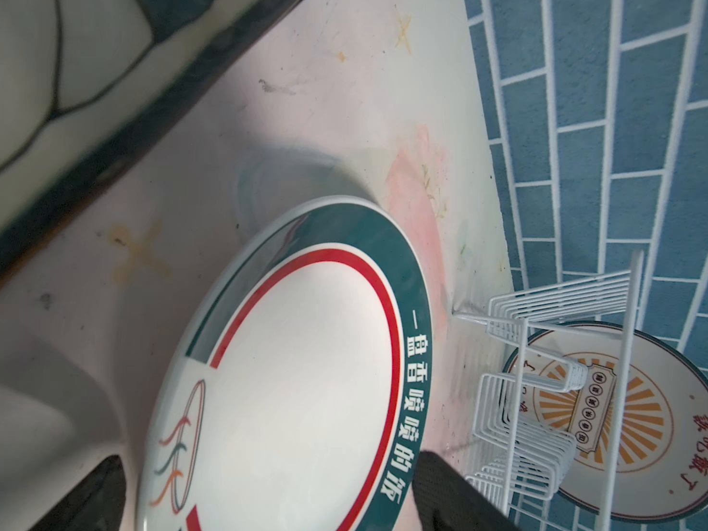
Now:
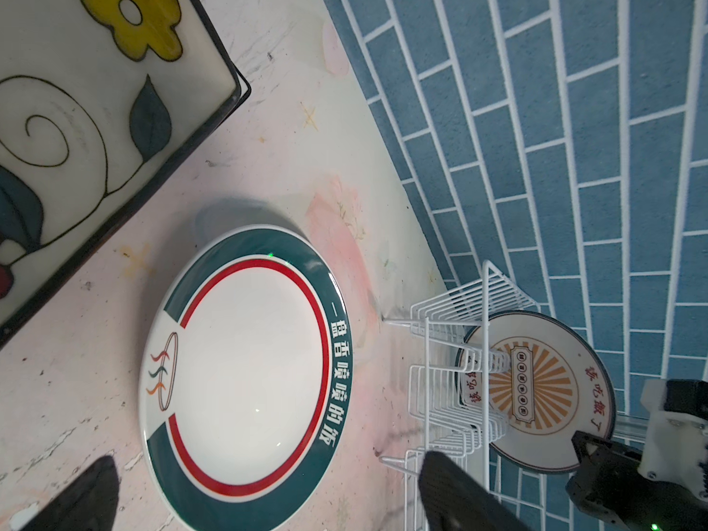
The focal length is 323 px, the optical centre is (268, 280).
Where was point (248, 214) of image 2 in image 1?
[315, 176]
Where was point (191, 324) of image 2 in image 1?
[225, 361]
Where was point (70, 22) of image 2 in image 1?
out of view
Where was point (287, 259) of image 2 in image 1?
[365, 248]
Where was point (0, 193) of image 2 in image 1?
out of view
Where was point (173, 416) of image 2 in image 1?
[193, 511]
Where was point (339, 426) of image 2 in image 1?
[406, 475]
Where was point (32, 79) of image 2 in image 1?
out of view
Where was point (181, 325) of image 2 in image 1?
[212, 365]
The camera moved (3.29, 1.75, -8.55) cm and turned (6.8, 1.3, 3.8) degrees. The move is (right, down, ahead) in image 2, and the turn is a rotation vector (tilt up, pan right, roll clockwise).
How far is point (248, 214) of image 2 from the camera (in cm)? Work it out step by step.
In image 1: (315, 176)
Lens distortion: small
Without the rotation = (315, 176) rotated by (-6.8, -1.3, -3.8) degrees = (301, 215)
Shift in x = 301 − 248 = 53 px
Pixels from centre = 301 − 268 = 33 px
Depth = (focal length × move right − pixels from centre × move ahead) ÷ shift = (323 × 3.29 − 33 × (-8.55)) ÷ 53 = (1062.67 − (-282.15)) ÷ 53 = 1344.82 ÷ 53 = 25.4 cm
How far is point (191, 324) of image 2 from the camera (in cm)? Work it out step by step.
In image 1: (225, 361)
Lens distortion: small
Without the rotation = (225, 361) rotated by (-6.8, -1.3, -3.8) degrees = (223, 407)
Shift in y = 407 − 324 = 83 px
Pixels from centre = 407 − 280 = 127 px
Depth = (focal length × move down − pixels from centre × move ahead) ÷ shift = (323 × 1.75 − 127 × (-8.55)) ÷ 83 = (565.25 − (-1085.85)) ÷ 83 = 1651.1 ÷ 83 = 19.9 cm
